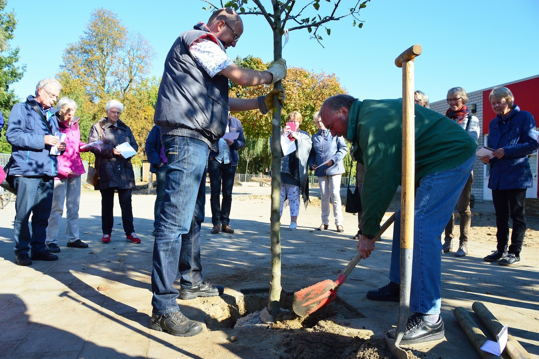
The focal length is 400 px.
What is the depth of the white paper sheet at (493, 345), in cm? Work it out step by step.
Endpoints: (507, 325), (484, 351)
Actual span ≈ 18.2 cm
Span in the image = √((507 - 484)² + (351 - 325)²) = 35 px
Distance = focal length · actual span / span in the image = 400 · 18.2 / 35 = 208.0 cm
